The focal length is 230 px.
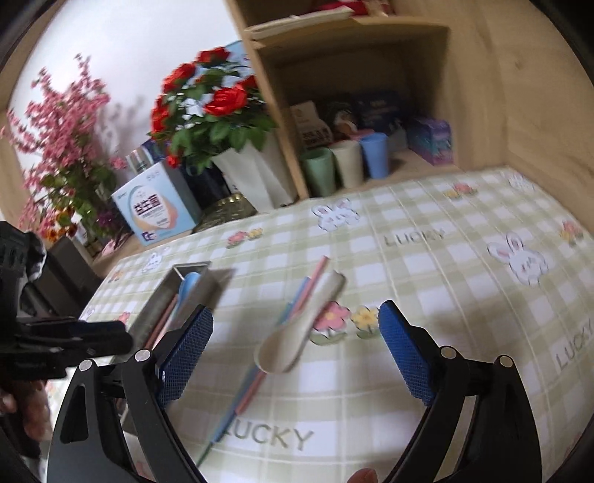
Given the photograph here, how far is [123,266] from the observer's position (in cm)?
58.2

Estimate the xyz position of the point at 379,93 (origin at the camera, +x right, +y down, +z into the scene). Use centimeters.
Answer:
(26.6, -47.2, 55.0)

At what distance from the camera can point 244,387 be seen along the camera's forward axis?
0.20 meters

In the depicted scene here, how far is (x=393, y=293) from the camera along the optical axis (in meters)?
0.24

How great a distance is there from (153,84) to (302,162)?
0.76m

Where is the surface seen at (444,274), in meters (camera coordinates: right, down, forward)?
(0.180, 0.032, 0.228)

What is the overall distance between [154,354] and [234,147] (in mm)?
374

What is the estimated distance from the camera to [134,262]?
56.4 centimetres

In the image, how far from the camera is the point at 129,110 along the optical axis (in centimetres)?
67.0

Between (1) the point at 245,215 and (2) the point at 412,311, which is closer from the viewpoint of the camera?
(2) the point at 412,311

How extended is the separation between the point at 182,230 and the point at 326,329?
23.78 inches

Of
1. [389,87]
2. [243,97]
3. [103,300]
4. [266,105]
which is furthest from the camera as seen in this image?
[389,87]

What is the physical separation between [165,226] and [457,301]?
0.77 meters

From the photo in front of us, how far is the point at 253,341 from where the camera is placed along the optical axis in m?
0.25

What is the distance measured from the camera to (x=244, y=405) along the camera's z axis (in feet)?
0.60

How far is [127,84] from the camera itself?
1.944ft

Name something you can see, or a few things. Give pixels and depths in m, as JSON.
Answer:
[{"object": "blue box", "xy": [156, 208], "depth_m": 0.627}, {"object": "beige spoon", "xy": [300, 326], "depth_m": 0.234}]

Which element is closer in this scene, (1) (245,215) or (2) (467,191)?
(2) (467,191)
